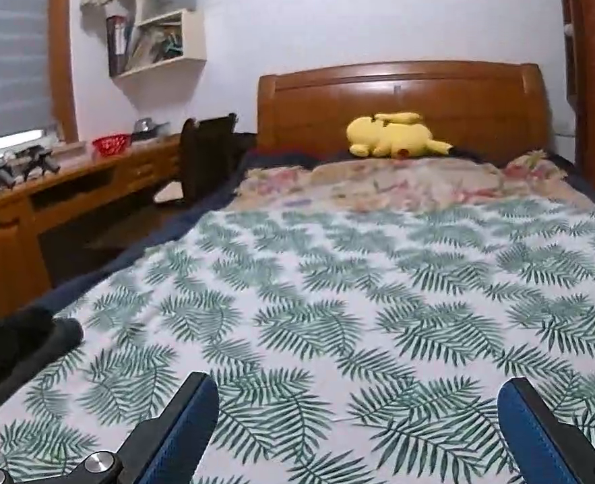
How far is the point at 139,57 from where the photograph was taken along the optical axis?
6.906 ft

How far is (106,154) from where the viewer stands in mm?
1962

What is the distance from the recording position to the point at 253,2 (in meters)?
2.041

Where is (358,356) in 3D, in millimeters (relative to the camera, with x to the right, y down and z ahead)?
(80, 155, 543)

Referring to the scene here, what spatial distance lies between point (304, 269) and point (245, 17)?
182.6 cm

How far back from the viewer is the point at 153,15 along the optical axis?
6.610 ft

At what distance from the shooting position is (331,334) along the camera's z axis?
1.990 ft

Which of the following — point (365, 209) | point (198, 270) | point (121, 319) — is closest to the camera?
point (121, 319)

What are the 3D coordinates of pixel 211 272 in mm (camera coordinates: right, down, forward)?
(-186, 64, 885)

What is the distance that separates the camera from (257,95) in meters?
2.149

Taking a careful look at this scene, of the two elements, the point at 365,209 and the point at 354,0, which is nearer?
the point at 365,209

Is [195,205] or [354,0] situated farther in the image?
[354,0]

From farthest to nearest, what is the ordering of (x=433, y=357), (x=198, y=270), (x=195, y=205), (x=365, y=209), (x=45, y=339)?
(x=195, y=205), (x=365, y=209), (x=198, y=270), (x=45, y=339), (x=433, y=357)

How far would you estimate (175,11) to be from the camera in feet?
6.382

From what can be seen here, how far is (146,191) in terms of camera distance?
199.0 centimetres

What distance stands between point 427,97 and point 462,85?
0.187 m

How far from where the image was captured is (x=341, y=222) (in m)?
1.167

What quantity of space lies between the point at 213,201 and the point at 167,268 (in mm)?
659

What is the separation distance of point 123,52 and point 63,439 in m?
2.282

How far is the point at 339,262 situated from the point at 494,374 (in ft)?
1.527

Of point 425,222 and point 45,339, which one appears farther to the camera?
point 425,222

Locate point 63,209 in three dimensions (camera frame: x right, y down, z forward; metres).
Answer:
(-0.922, -0.138, 1.440)

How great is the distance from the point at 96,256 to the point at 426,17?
6.246 feet
